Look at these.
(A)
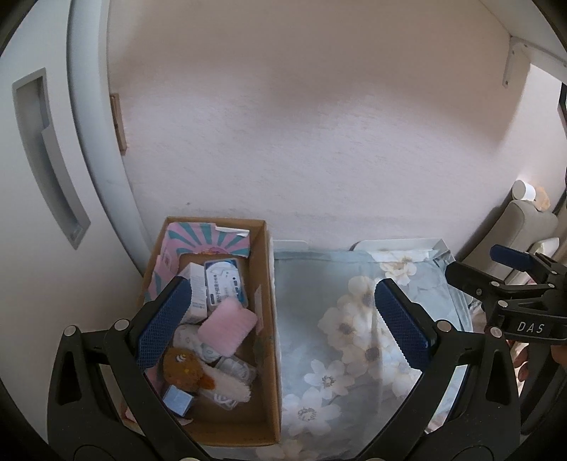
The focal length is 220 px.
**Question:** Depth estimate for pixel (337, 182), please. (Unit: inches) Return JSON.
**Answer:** {"value_in": 13.2}

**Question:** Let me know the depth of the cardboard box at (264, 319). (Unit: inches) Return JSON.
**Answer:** {"value_in": 10.5}

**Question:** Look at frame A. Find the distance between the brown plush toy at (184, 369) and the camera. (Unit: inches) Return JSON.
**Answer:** {"value_in": 9.1}

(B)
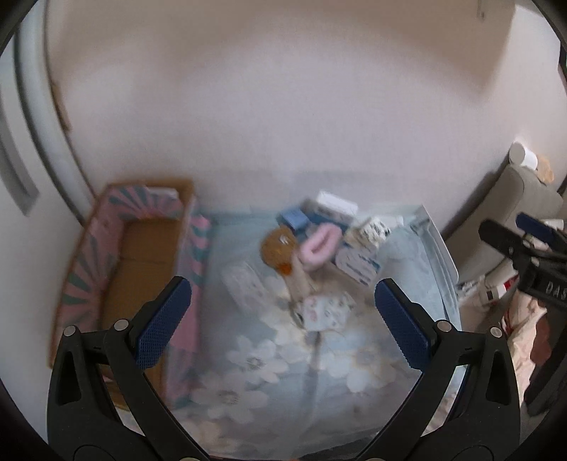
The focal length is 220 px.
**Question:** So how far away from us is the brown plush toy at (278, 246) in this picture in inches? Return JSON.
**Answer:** {"value_in": 14.0}

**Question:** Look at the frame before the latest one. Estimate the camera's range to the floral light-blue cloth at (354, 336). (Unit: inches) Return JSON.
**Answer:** {"value_in": 13.4}

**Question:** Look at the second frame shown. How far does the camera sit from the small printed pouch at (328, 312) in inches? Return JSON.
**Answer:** {"value_in": 12.7}

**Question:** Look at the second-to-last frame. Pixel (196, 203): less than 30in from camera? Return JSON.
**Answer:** {"value": true}

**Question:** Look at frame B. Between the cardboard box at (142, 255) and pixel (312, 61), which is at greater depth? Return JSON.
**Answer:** {"value": "cardboard box at (142, 255)"}

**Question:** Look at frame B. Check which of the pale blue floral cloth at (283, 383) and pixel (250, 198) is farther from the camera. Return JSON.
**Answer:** {"value": "pixel (250, 198)"}

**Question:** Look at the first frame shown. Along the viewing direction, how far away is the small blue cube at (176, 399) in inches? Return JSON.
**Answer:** {"value_in": 8.0}

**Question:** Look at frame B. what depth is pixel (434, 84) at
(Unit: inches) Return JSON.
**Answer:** {"value_in": 9.0}

